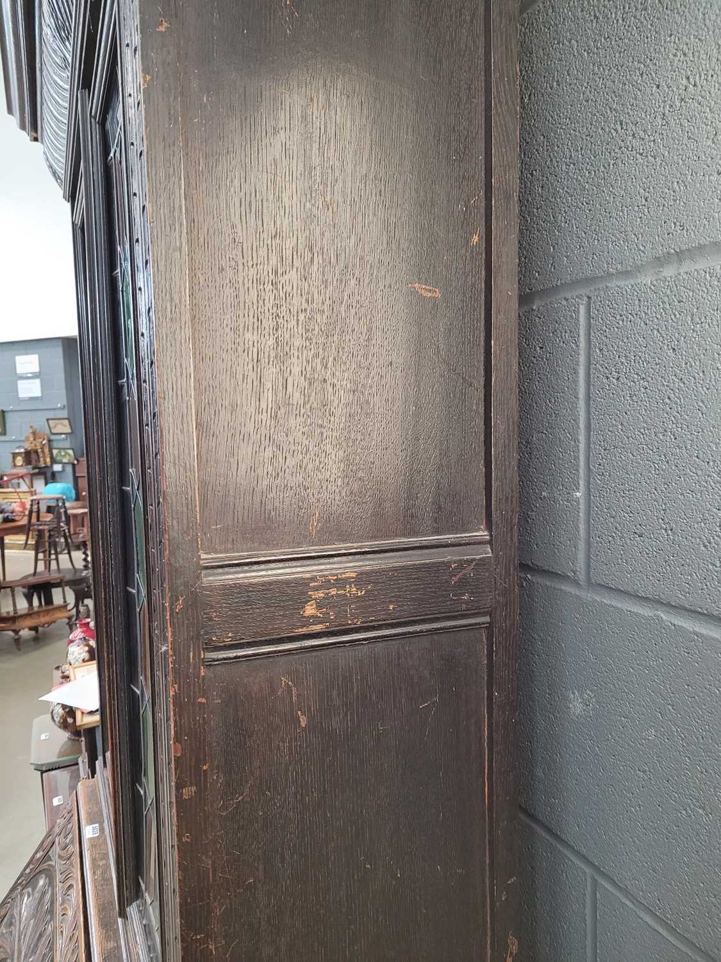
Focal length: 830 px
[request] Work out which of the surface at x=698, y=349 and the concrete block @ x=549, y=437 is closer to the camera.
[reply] the surface at x=698, y=349
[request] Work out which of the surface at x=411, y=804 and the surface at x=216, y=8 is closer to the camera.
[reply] the surface at x=216, y=8
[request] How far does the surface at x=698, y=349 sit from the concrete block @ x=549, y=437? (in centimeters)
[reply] approx. 14.6 cm
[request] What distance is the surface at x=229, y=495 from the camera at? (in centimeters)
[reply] approx. 55.1 cm
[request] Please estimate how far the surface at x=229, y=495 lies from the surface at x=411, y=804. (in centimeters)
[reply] approx. 26.4 cm
